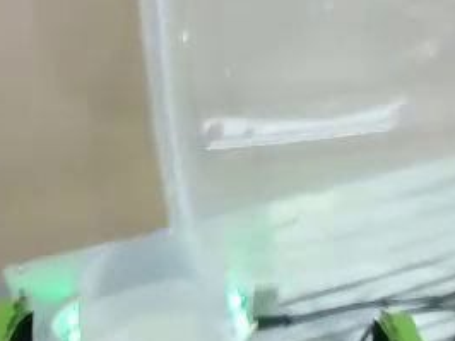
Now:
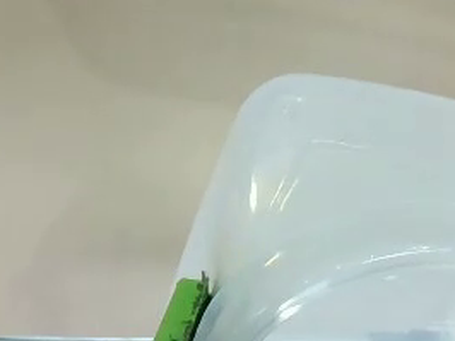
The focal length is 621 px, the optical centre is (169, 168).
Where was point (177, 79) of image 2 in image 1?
out of view
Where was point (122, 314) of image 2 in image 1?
out of view
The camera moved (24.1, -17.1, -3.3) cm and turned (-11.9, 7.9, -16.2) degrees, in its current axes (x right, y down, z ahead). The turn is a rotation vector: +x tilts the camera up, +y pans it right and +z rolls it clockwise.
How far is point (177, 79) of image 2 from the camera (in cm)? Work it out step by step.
In image 1: out of view, so can't triangulate
Depth by eye ≈ 31.4 cm
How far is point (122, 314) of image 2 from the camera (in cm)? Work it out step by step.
In image 1: out of view, so can't triangulate
Depth by eye ≈ 42.6 cm
